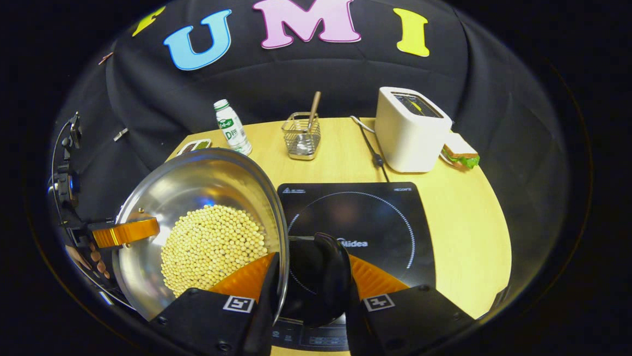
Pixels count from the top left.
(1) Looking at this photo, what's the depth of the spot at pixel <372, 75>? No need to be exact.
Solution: 58 centimeters
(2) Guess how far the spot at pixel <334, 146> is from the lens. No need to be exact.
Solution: 49 centimeters
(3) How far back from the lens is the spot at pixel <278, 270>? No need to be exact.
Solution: 10 centimeters
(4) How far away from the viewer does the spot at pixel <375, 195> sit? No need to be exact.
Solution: 30 centimeters
